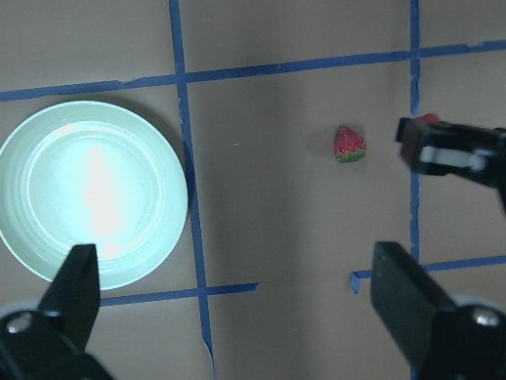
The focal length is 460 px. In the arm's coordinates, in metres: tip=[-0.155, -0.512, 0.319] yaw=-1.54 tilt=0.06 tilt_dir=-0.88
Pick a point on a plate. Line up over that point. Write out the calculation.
Plate: at (86, 172)
Where the gripper would land: (205, 129)
Gap right in the image ≈ -0.123 m
Gap up in the image ≈ -0.040 m
Image right, in the arm's axes = (cos(yaw), sin(yaw)) = (cos(-1.54), sin(-1.54)) = (0.031, -1.000)
Image up, in the arm's axes = (-sin(yaw), cos(yaw)) = (1.000, 0.031)
Move = gap right * image right + gap up * image up = -0.123 * (0.031, -1.000) + (-0.040) * (1.000, 0.031) = (-0.044, 0.122) m
Goal = tip + move = (-0.155, -0.512) + (-0.044, 0.122) = (-0.199, -0.390) m
Distance to move = sqrt((-0.044)^2 + 0.122^2) = 0.130 m
Lined up to begin with (within 0.02 m)? 0.130 >= 0.02, so no
